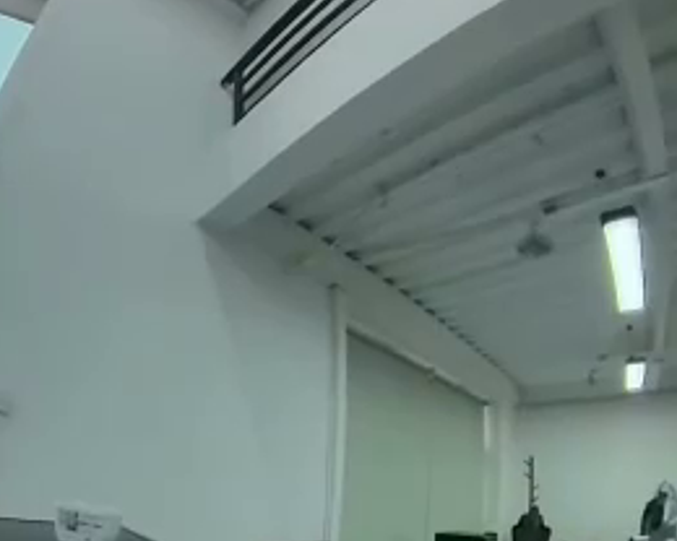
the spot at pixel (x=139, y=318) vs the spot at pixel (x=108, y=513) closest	spot at pixel (x=108, y=513)
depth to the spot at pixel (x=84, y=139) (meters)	1.79
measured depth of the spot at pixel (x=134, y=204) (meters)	1.87
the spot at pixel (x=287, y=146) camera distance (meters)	1.82
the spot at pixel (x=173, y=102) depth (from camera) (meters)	2.42
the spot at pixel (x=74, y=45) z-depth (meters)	1.99
